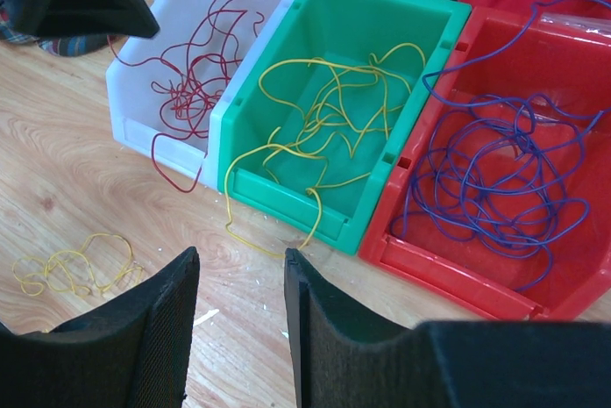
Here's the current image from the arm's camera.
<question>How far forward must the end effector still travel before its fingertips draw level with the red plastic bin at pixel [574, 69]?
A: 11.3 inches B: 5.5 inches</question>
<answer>B</answer>
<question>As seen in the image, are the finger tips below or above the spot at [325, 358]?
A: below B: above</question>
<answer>B</answer>
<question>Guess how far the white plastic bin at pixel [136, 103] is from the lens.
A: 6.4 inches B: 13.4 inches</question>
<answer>B</answer>
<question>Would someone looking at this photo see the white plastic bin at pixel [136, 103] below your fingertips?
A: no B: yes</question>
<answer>A</answer>
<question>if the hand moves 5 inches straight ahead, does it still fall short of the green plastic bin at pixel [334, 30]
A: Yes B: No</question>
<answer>A</answer>
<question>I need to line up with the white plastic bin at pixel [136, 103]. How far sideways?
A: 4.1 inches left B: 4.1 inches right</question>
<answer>A</answer>
